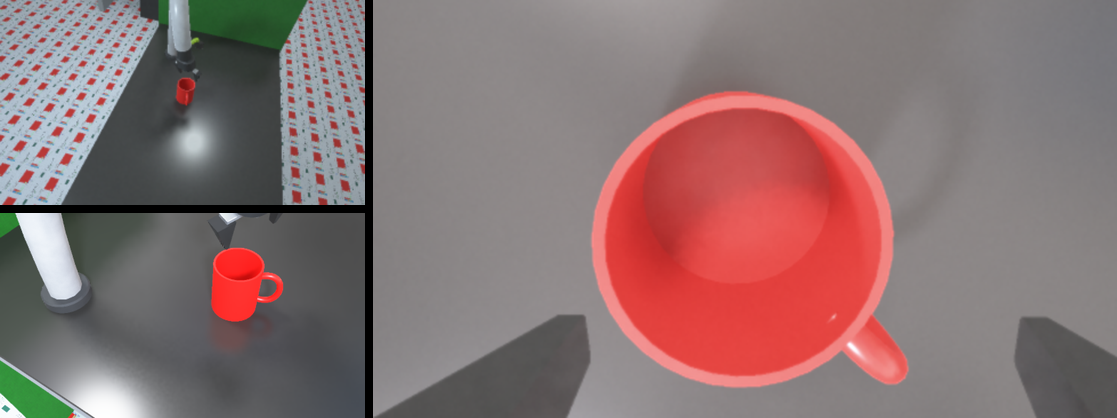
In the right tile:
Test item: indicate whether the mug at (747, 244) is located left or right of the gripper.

From what I can see, left.

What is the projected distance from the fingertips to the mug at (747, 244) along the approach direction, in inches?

Roughly 5.5 inches.

